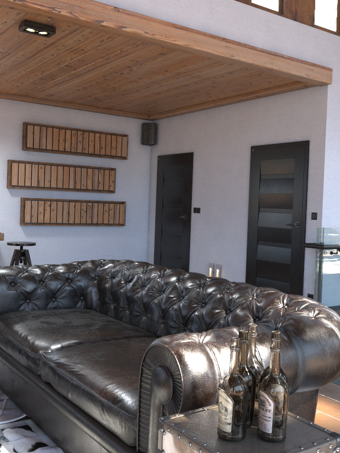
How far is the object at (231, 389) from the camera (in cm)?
151.0
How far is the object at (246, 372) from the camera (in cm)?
160.2
